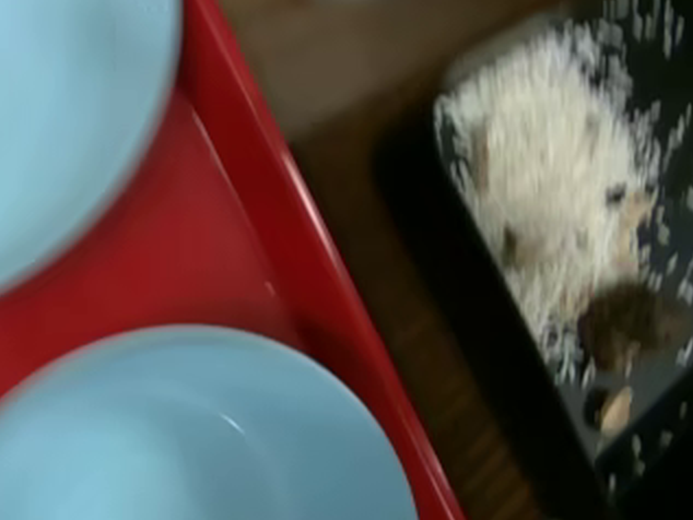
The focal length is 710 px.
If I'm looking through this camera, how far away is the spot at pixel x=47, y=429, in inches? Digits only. 6.5
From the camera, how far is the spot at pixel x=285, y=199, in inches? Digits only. 8.1
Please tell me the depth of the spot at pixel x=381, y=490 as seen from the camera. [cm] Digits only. 18.7
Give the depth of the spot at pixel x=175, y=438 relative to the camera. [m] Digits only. 0.184
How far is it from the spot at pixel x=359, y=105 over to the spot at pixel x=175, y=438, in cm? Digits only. 12.3
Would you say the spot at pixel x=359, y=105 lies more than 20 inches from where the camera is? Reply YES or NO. NO
